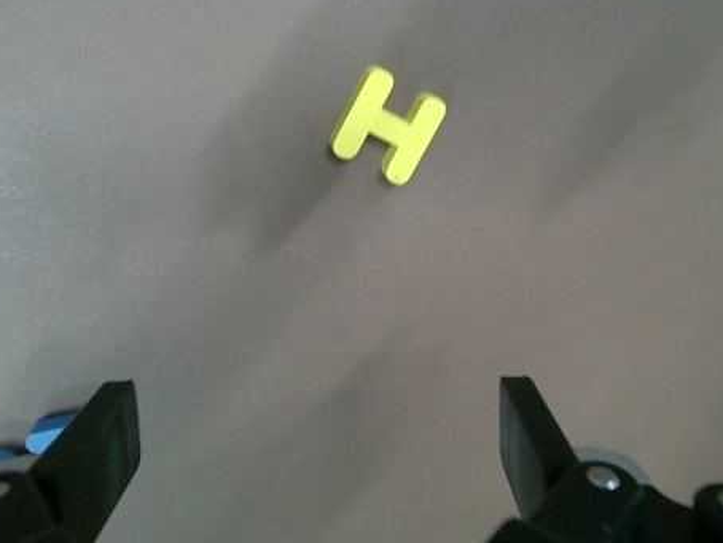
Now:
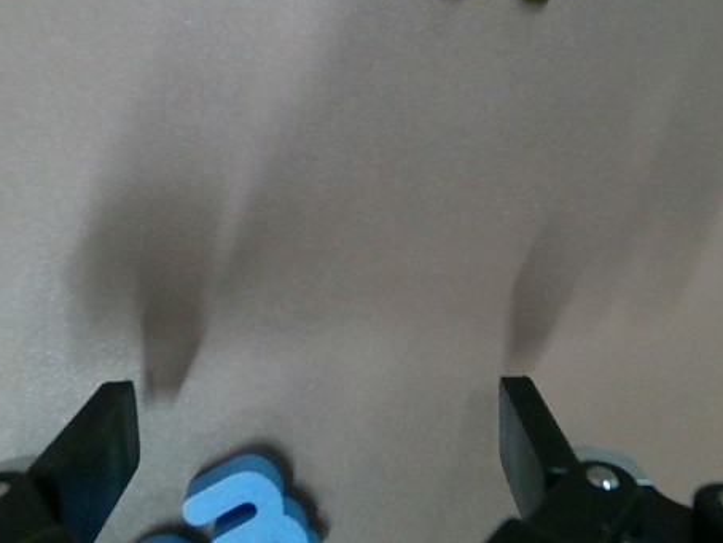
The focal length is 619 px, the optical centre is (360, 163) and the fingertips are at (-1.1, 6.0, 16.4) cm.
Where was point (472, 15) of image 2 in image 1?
[343, 180]
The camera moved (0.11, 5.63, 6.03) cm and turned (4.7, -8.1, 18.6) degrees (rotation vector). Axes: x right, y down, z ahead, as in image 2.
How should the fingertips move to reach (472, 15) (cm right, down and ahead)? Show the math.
Match in image 1: (343, 180)
Lens distortion: small
Corrected for the turn = (343, 180) rotated by (-4.7, 8.1, -18.6) degrees = (444, 221)
Parallax in y = 221 − 15 = 206 px
Pixels from centre = 221 − 163 = 58 px
Depth = (focal length × move down − pixels from centre × move ahead) / parallax = (619 × 5.63 − 58 × 6.03) / 206 = (3484.97 − 349.74) / 206 = 3135.23 / 206 = 15.2 cm
Right of the camera = (x − centre x) × depth / focal length = (472 − 360) × 15.2 / 619 = 2.8 cm
Down from the camera = (y − centre y) × depth / focal length = (15 − 163) × 15.2 / 619 = -3.6 cm
Offset = (right, down, depth) − fingertips = (2.8, -3.6, 15.2) − (-1.1, 6.0, 16.4) = (3.9, -9.6, -1.2) cm
Would the fingertips close on that exact spot? no
